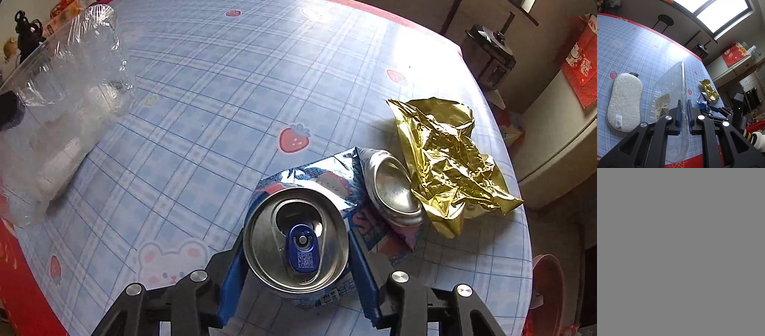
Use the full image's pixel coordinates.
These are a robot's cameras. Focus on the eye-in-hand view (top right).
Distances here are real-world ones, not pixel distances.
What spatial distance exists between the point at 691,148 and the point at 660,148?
0.243 meters

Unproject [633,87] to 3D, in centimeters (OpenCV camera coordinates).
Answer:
(-12.2, 0.9, 18.0)

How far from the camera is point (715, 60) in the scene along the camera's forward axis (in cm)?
170.9

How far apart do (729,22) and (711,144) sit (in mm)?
1989

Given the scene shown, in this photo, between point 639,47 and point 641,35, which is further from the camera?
point 641,35

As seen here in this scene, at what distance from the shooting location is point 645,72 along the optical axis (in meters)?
0.248

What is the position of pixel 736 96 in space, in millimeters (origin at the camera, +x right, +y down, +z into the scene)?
(153, 35, 181)

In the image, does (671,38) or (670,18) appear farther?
(671,38)

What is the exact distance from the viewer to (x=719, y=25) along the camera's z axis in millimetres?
1215

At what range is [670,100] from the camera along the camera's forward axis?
140mm

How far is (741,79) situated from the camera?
5.718 ft

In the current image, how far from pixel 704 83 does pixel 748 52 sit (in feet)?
4.889

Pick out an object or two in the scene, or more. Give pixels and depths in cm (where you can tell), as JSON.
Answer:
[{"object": "clear plastic package shell", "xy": [670, 88]}, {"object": "blue checked tablecloth", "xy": [619, 54], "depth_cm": 20.0}]

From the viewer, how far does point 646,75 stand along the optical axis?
246mm

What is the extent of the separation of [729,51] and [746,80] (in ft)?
8.346

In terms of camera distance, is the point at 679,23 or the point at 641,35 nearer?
the point at 641,35

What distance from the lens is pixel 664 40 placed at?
430mm

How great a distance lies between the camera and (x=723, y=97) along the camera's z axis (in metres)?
2.611
